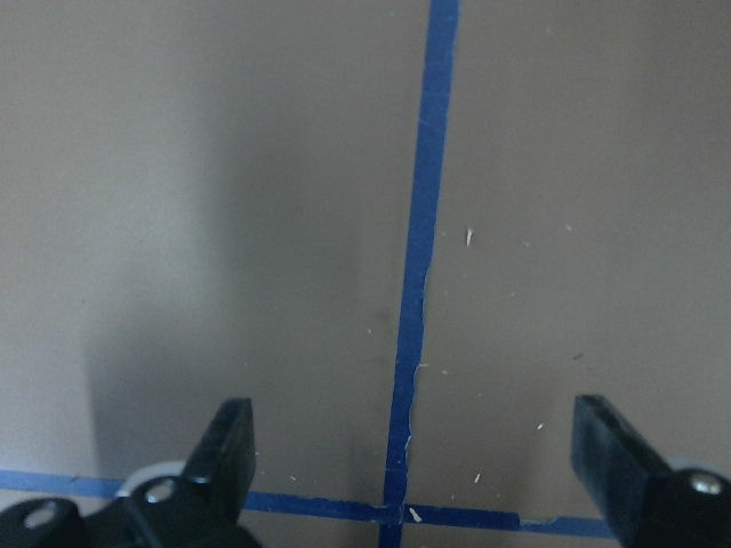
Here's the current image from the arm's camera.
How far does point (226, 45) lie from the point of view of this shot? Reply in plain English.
About 182 millimeters from the camera.
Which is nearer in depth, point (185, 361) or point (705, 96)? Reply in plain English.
Point (705, 96) is nearer the lens.
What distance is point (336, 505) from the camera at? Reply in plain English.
I'd say 232 millimeters.
